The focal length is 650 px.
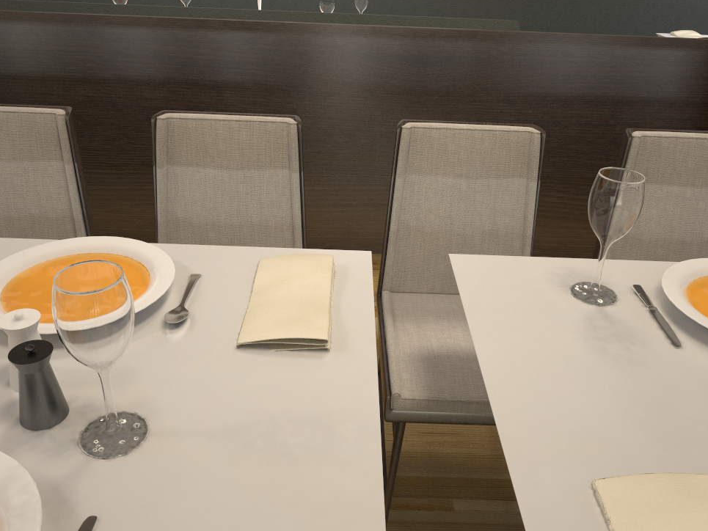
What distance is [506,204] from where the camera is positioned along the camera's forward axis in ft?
5.41

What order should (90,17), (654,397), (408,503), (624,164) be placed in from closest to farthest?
1. (654,397)
2. (624,164)
3. (408,503)
4. (90,17)

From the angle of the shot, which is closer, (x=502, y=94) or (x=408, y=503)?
(x=408, y=503)

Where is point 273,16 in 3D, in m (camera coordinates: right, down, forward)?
(-0.32, -1.00, 2.56)

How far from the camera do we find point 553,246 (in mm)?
2900

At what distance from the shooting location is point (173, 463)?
79 centimetres

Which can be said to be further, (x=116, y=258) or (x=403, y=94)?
(x=403, y=94)

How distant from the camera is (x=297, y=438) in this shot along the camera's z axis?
0.83m

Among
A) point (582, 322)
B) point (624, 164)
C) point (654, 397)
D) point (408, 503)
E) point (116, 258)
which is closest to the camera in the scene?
point (654, 397)

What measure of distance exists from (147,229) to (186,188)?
133 cm

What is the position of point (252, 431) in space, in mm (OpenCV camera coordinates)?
(-130, 212, 840)

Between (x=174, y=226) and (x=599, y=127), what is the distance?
182 centimetres

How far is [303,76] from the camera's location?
8.33ft

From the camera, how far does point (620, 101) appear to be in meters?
2.59

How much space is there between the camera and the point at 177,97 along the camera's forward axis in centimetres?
258

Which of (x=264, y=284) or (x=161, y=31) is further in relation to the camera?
(x=161, y=31)

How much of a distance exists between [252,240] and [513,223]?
68 centimetres

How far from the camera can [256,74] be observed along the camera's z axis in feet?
8.31

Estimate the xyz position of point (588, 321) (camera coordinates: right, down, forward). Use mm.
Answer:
(393, 94, 1098)

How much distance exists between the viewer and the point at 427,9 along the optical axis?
4.45m

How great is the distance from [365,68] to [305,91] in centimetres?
26

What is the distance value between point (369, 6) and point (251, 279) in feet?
12.3

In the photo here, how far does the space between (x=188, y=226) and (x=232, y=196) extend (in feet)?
0.49
